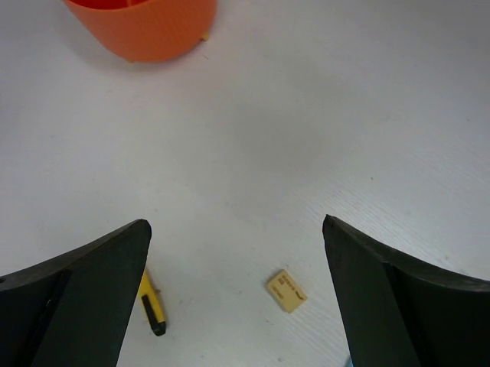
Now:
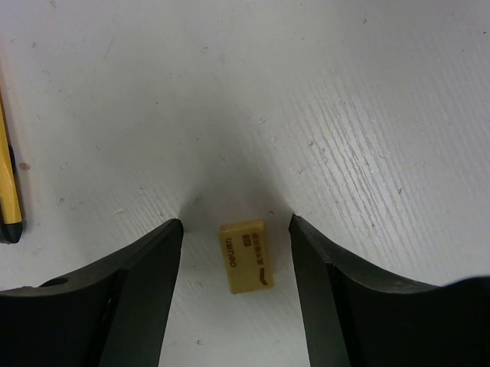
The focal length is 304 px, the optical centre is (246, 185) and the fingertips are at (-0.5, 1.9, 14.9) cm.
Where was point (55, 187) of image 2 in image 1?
[176, 296]
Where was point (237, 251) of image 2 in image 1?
[279, 289]
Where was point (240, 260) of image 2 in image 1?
[283, 293]
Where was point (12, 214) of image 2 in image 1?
[160, 316]
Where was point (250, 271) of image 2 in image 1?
[291, 297]
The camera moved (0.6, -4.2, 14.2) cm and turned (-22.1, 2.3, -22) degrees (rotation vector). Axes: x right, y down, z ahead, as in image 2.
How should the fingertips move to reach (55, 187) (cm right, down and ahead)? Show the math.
Match in image 1: (176, 296)
Lens distortion: small
Without the rotation = (176, 296) rotated by (22.1, -2.3, 22) degrees = (153, 142)
Disparity in x = 153 - 55 = 98 px
Pixels from centre = 153 - 246 = -93 px
Depth = (focal length * move right - pixels from centre * move ahead) / disparity = (304 * 0.6 - (-93) * 14.2) / 98 = (182.4 - (-1320.6)) / 98 = 1503 / 98 = 15.3 cm
Right of the camera = (x - centre x) * depth / focal length = (55 - 246) * 15.3 / 304 = -9.6 cm
Down from the camera = (y - centre y) * depth / focal length = (187 - 185) * 15.3 / 304 = 0.1 cm
From the fingertips = (right, down, depth) - fingertips = (-9.6, 0.1, 15.3) - (-0.5, 1.9, 14.9) = (-9.1, -1.8, 0.4) cm
Would the fingertips close on that exact spot? no
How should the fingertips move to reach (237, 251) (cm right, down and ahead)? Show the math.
Match in image 1: (279, 289)
Lens distortion: small
Without the rotation = (279, 289) rotated by (22.1, -2.3, 22) degrees = (248, 173)
Disparity in y = 173 - 251 = -78 px
Pixels from centre = 173 - 185 = -12 px
Depth = (focal length * move down - pixels from centre * move ahead) / disparity = (304 * (-4.2) - (-12) * 14.2) / (-78) = (-1276.8 - (-170.4)) / (-78) = -1106.4 / (-78) = 14.2 cm
Right of the camera = (x - centre x) * depth / focal length = (237 - 246) * 14.2 / 304 = -0.4 cm
Down from the camera = (y - centre y) * depth / focal length = (251 - 185) * 14.2 / 304 = 3.1 cm
From the fingertips = (right, down, depth) - fingertips = (-0.4, 3.1, 14.2) - (-0.5, 1.9, 14.9) = (0.1, 1.2, -0.7) cm
Would the fingertips close on that exact spot? yes
